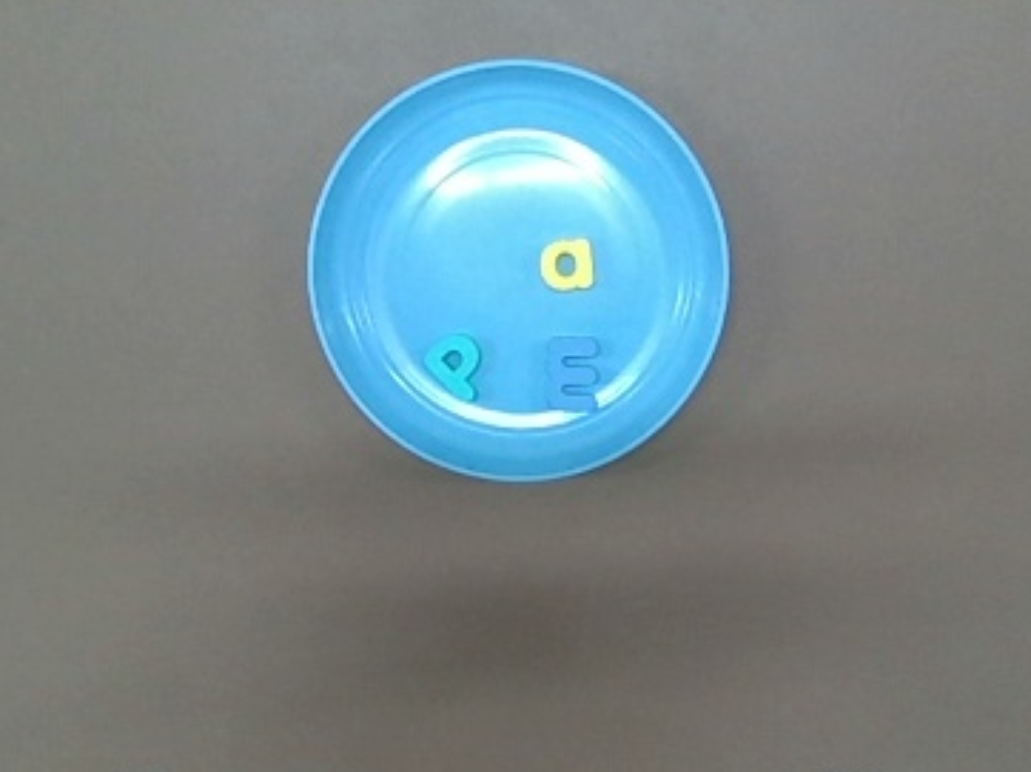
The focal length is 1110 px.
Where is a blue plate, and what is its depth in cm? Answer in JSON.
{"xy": [516, 229], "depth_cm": 53.7}
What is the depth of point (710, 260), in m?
0.523
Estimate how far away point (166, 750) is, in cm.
57.8
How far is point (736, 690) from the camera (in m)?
0.575
